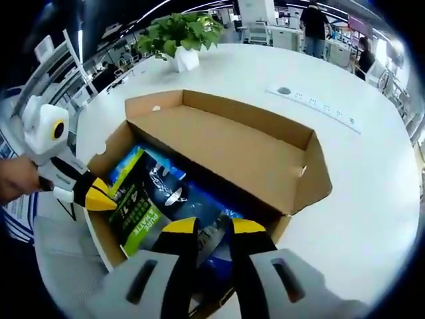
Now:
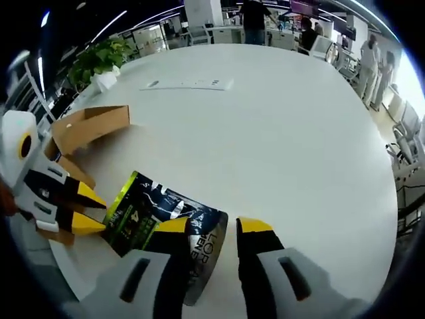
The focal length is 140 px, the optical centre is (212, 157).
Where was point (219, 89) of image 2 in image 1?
[358, 133]
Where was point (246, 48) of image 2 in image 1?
[339, 73]
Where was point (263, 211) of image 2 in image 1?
out of view
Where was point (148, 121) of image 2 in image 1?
hidden
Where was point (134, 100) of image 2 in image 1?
[270, 106]
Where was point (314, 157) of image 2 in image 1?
out of view
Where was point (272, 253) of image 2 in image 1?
on the gripper
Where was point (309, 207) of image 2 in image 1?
out of view
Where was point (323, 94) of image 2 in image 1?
out of view
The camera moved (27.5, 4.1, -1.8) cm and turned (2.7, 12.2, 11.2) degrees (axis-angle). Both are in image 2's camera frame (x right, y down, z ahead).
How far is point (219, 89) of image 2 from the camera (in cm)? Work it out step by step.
Match in image 1: (358, 133)
Lens distortion: too large to triangulate
Estimated depth ≈ 28.8 cm
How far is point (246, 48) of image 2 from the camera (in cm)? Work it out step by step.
Match in image 1: (339, 73)
Lens distortion: too large to triangulate
Estimated depth ≈ 53.0 cm
